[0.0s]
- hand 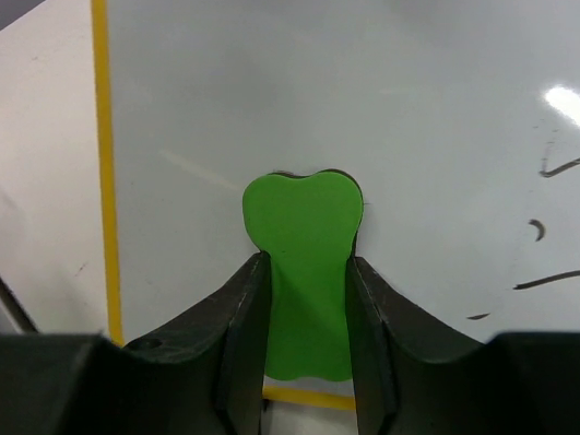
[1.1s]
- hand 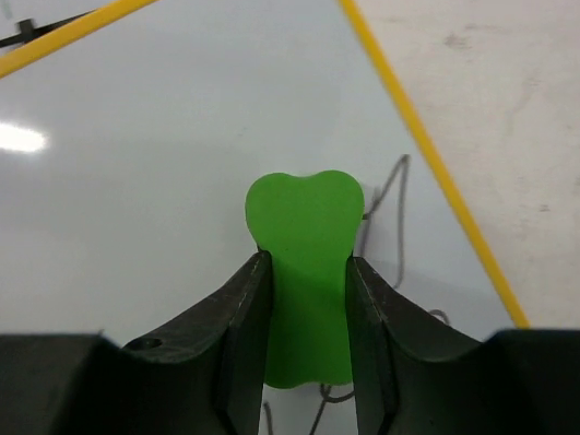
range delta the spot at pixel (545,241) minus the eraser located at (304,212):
2.9 in
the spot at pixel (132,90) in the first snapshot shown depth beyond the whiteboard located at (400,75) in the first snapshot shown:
0.9 in
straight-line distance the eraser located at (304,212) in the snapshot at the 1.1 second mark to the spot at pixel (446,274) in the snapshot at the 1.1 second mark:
4.5 in
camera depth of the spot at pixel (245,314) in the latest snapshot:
3.6 in
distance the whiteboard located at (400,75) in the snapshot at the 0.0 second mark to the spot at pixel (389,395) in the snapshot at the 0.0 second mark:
4.2 in
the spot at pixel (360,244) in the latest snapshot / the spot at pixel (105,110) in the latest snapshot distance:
8.8 in
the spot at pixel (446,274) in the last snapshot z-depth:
8.7 in
